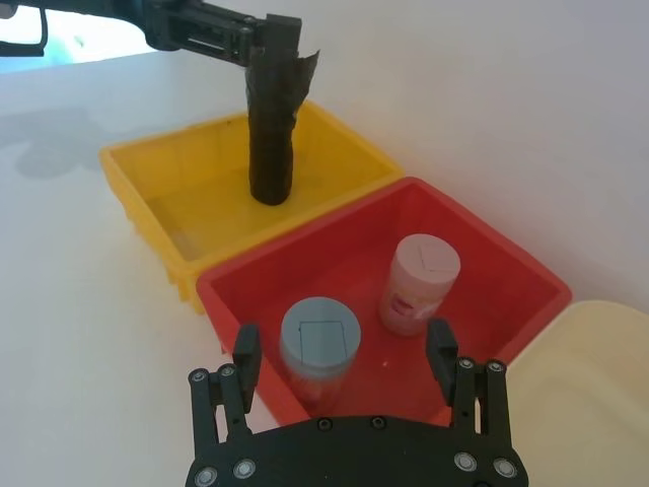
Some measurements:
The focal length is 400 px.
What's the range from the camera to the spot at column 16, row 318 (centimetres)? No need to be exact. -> 33 centimetres
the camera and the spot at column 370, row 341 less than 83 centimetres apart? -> yes
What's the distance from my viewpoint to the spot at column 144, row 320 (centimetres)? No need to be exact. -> 34 centimetres
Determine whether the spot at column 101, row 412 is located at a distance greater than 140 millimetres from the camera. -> yes
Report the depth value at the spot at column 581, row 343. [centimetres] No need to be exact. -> 32 centimetres
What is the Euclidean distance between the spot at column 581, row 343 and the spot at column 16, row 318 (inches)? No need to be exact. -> 19 inches
